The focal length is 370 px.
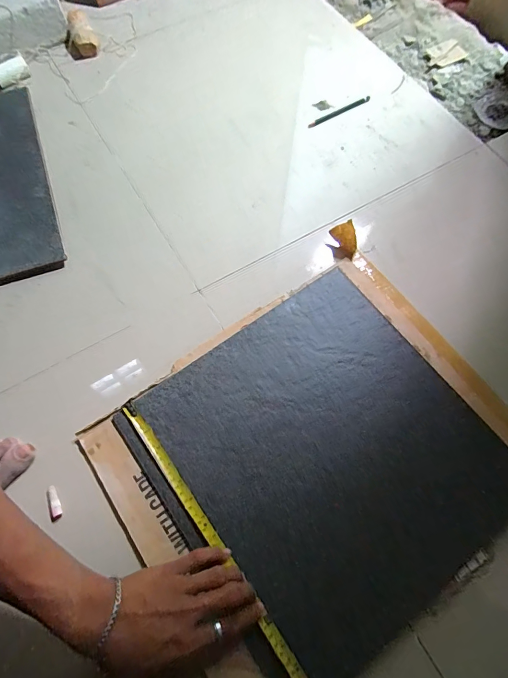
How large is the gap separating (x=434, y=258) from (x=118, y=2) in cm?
91.5

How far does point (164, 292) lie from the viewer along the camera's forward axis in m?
0.585

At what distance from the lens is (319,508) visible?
45.1 cm

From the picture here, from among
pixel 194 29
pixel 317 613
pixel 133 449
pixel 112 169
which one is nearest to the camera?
pixel 317 613

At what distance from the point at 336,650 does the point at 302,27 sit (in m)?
1.102

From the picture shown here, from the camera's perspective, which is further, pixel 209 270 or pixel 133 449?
pixel 209 270

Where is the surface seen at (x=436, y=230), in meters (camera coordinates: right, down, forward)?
(0.309, -0.183, 0.646)

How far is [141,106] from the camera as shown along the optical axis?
2.482ft

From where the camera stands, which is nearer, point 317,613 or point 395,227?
point 317,613

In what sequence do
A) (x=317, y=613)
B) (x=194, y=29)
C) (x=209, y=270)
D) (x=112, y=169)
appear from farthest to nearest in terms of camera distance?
(x=194, y=29) → (x=112, y=169) → (x=209, y=270) → (x=317, y=613)

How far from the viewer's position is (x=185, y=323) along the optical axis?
22.30 inches

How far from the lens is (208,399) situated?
0.502 meters

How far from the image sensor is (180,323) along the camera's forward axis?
0.567m

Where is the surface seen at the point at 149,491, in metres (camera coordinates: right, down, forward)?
(-0.133, 0.195, 0.460)

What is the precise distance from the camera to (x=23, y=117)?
678 mm

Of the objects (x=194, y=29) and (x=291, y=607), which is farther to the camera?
(x=194, y=29)

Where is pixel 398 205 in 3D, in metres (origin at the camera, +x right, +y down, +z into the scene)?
(0.246, -0.225, 0.646)

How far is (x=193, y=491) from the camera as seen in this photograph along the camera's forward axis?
0.457m

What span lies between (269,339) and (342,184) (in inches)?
12.88

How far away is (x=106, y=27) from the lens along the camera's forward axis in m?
0.835

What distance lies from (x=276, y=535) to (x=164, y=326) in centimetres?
33.0

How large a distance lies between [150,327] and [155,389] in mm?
109

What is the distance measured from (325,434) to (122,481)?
269 millimetres
